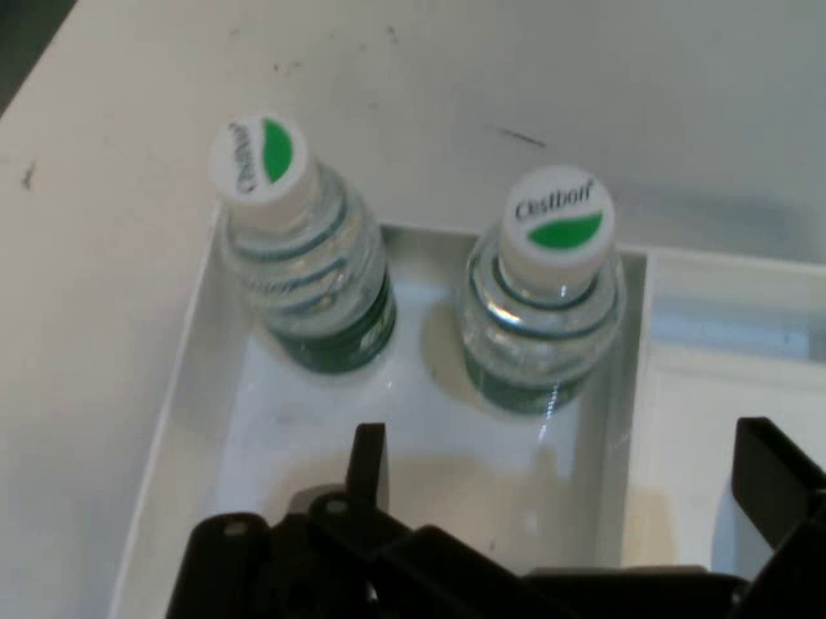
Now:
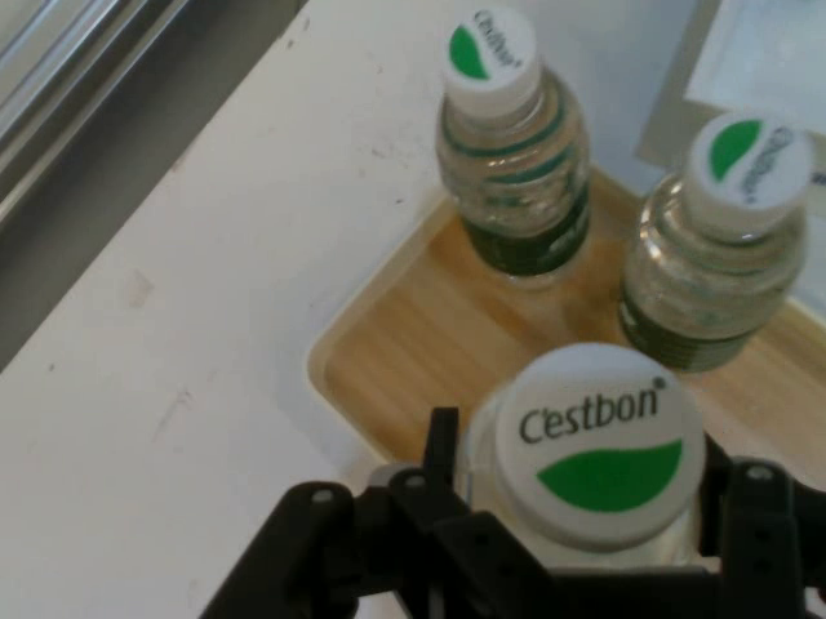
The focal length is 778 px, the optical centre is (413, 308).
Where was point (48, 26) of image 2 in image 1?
out of view
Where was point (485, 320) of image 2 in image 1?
out of view
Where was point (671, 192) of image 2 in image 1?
moved
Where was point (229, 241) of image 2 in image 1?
out of view
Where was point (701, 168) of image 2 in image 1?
moved
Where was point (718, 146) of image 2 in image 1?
moved
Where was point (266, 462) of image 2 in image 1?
out of view
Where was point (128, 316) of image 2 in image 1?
out of view
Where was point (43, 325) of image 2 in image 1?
out of view
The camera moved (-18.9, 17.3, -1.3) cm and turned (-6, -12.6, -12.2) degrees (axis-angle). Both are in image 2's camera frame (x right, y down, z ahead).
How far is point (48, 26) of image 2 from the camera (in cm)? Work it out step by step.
In image 1: out of view, so can't triangulate
Estimated depth ≈ 52.4 cm
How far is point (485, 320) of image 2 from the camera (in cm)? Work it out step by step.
In image 1: out of view, so can't triangulate
Estimated depth ≈ 41.8 cm
